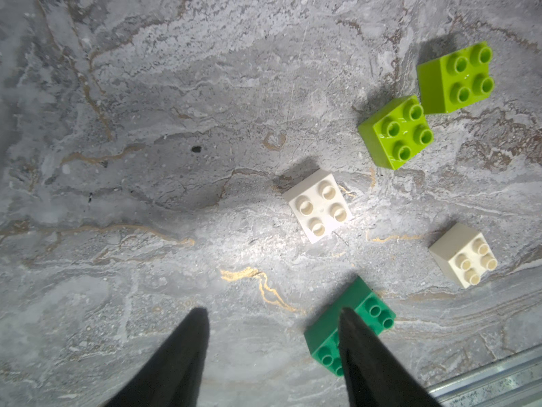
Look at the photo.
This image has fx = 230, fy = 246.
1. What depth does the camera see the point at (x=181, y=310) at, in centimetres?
16.8 centimetres
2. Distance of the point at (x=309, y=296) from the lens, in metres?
0.182 metres
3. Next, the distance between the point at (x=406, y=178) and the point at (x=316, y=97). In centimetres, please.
8.8 centimetres
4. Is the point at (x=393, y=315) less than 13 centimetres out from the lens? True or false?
False
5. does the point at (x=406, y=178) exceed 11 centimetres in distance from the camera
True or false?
True
